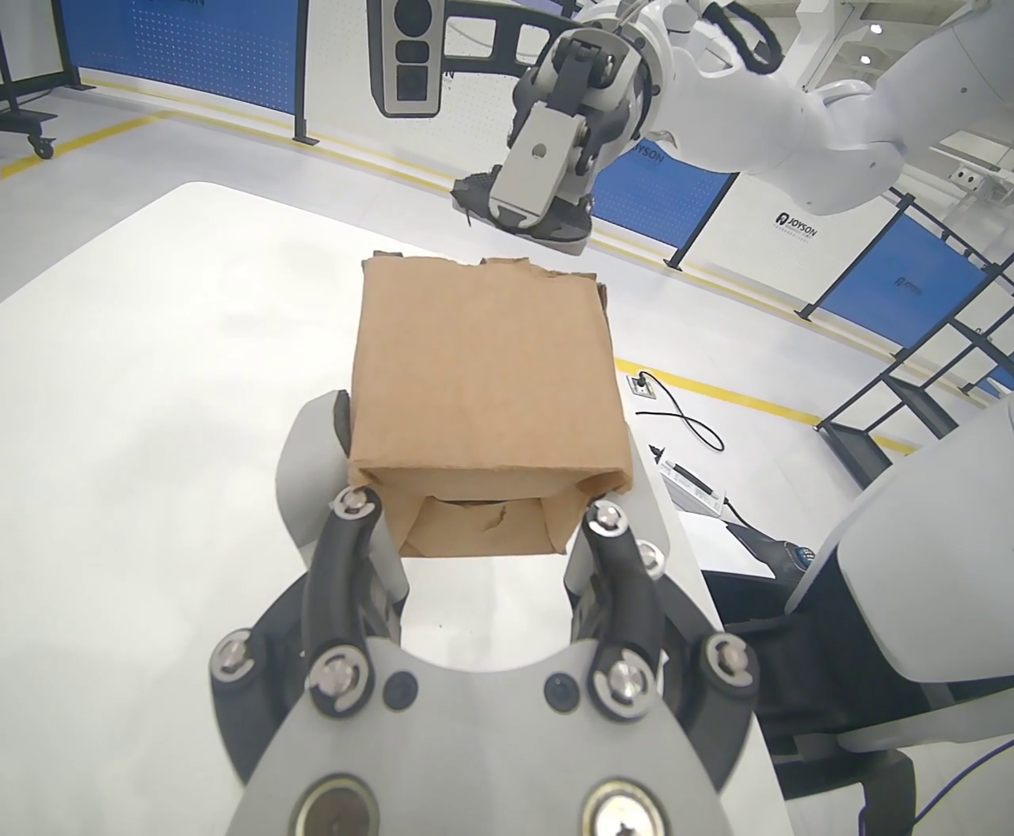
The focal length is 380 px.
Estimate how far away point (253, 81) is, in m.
2.206
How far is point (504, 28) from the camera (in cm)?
19.7
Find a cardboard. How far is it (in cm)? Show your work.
Location: (487, 410)
Opposite edges: (351, 403), (622, 411)
Apparent size = sqrt((622 - 351)**2 + (411 - 403)**2) = 271 px
Actual size ~ 7.2 cm
Depth = focal length * actual size / apparent size = 380 * 7.2 / 271 = 10.1 cm
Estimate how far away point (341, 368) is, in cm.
33.6
